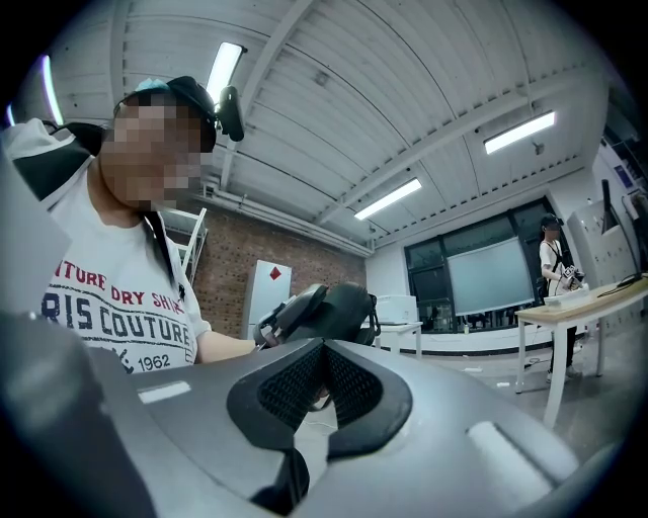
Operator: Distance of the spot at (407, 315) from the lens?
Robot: 1.22 metres.
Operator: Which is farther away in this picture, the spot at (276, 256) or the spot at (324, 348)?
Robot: The spot at (276, 256).
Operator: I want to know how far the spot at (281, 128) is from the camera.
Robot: I'd estimate 1.53 metres.
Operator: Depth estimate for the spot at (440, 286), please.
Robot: 2.78 metres from the camera.
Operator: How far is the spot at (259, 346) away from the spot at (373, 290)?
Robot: About 4.11 metres.
